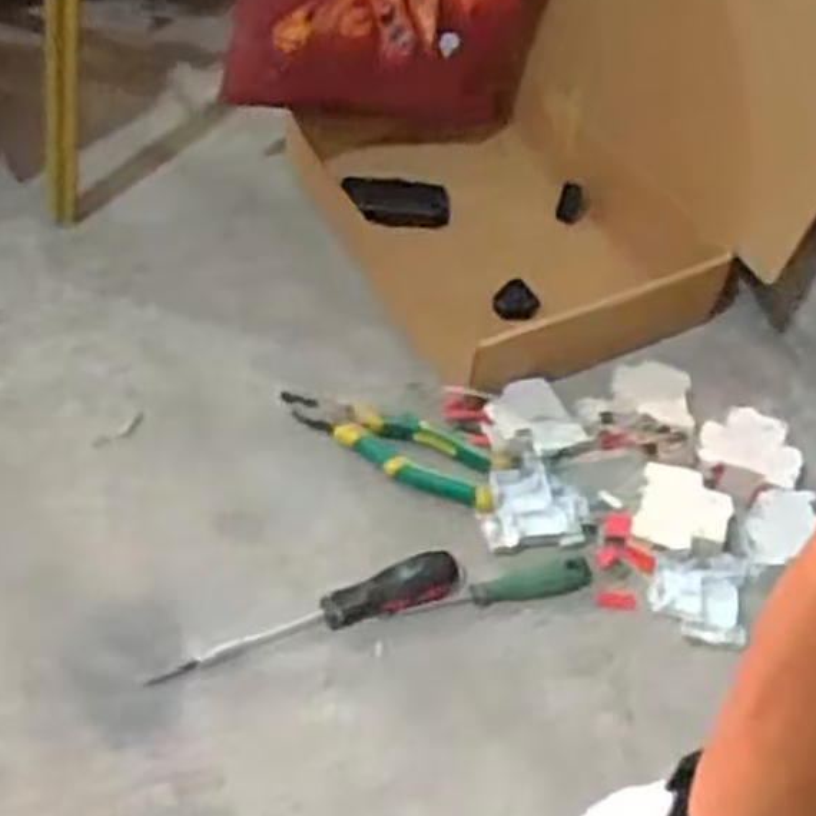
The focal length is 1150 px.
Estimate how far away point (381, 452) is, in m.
0.953
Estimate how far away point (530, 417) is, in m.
0.952
